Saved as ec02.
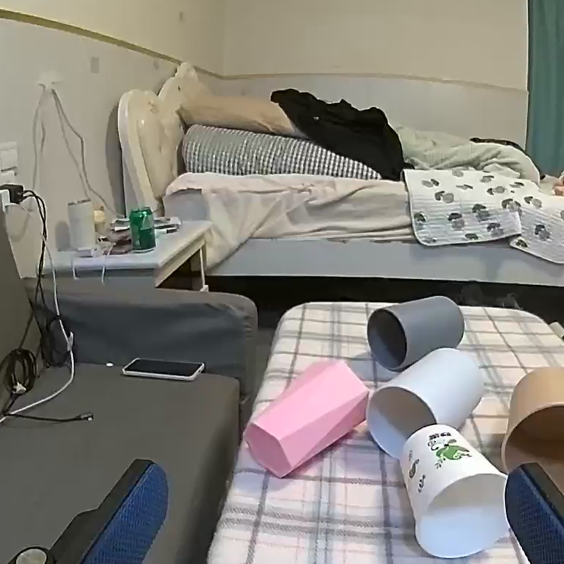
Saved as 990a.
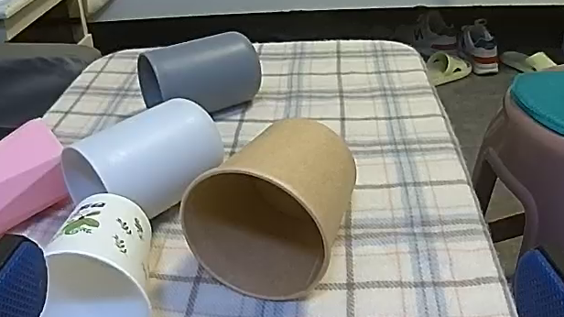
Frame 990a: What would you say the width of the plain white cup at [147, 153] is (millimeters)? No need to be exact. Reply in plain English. A gripper closing on the plain white cup at [147, 153] needs an opening of about 68 mm.
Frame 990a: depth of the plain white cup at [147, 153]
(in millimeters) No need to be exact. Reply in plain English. The z-distance from the camera to the plain white cup at [147, 153] is 364 mm.
